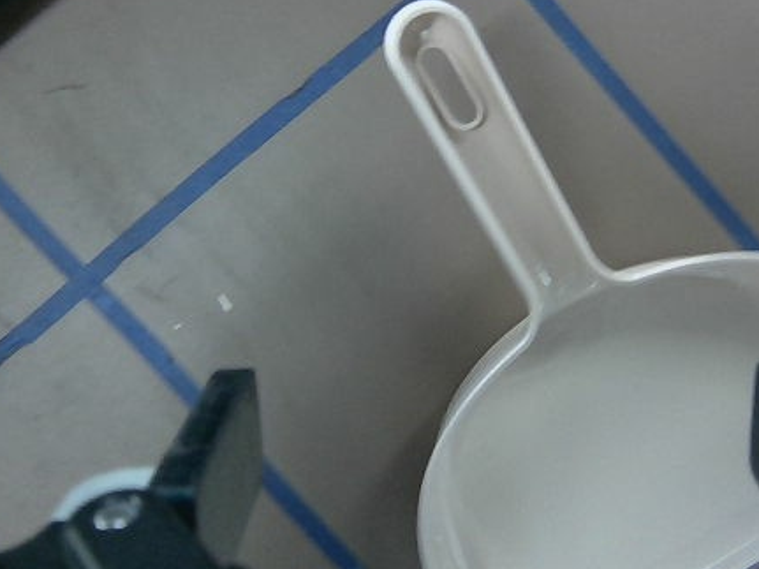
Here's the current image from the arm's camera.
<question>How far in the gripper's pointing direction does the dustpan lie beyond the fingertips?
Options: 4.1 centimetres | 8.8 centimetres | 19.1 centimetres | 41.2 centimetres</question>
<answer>19.1 centimetres</answer>
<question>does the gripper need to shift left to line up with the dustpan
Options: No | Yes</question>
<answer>No</answer>
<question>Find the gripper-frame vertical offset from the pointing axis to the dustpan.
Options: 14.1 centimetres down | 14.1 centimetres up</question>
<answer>14.1 centimetres down</answer>
